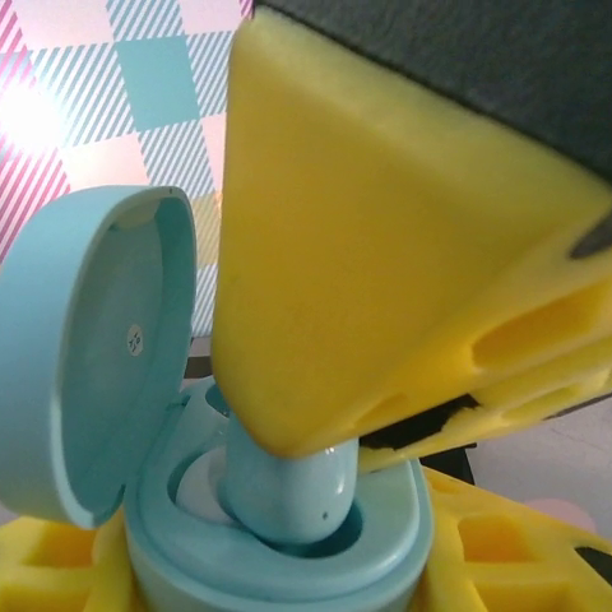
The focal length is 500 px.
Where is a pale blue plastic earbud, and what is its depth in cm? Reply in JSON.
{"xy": [288, 500], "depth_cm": 5.6}
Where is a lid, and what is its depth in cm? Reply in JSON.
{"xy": [82, 357], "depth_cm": 6.6}
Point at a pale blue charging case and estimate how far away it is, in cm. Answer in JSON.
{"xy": [87, 423], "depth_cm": 6.6}
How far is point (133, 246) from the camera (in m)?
0.077
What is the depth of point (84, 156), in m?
0.505
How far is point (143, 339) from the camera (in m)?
0.085
